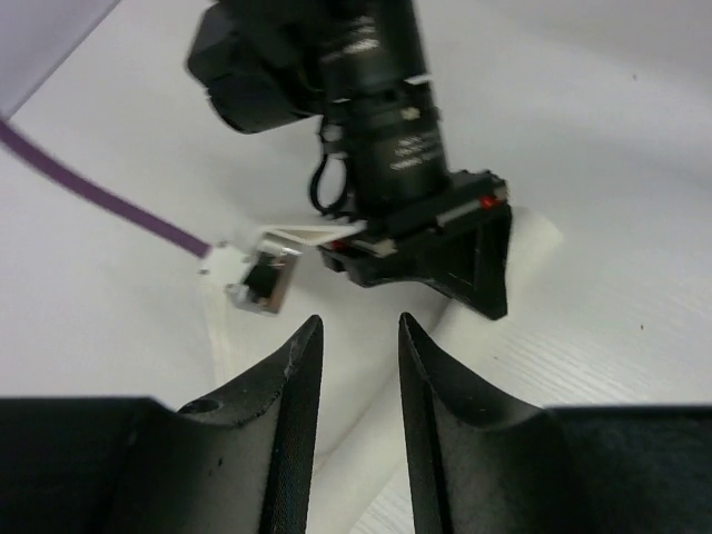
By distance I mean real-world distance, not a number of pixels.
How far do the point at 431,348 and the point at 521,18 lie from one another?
0.382 m

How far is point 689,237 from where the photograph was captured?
0.977 ft

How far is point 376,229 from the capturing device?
21.5 centimetres

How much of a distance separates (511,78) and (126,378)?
39.6 centimetres

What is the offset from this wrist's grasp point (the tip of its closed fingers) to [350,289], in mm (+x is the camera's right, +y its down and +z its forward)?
(-7, -3, 180)

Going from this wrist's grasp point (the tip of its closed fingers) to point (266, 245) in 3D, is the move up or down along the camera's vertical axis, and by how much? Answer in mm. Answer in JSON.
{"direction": "up", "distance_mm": 30}

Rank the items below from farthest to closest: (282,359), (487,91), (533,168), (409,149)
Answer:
(487,91), (533,168), (409,149), (282,359)

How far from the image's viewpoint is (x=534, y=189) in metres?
0.329

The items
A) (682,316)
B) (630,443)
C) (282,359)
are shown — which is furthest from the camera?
(682,316)

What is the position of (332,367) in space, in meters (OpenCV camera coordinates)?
(-0.022, 0.071, 0.313)

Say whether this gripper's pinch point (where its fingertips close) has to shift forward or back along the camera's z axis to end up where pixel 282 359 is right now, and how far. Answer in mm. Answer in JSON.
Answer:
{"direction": "back", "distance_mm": 45}

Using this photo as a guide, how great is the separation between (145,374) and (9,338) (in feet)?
0.456

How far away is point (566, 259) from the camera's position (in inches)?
12.12

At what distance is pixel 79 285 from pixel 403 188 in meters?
0.310

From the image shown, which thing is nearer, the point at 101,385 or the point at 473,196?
the point at 473,196

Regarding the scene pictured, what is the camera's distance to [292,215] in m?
0.359

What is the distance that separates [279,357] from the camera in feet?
0.349

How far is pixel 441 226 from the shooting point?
229 millimetres

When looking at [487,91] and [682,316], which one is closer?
[682,316]

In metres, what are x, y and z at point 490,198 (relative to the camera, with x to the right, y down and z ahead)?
(0.070, -0.038, 0.238)

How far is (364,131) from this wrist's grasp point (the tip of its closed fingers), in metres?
0.107

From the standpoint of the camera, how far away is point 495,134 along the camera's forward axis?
35.0 cm

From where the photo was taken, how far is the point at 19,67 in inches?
18.11

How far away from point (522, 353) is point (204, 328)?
236 millimetres

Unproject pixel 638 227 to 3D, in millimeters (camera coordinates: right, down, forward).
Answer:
(196, -29, 306)

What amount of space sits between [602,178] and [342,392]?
24.7cm

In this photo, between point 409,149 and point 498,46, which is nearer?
point 409,149
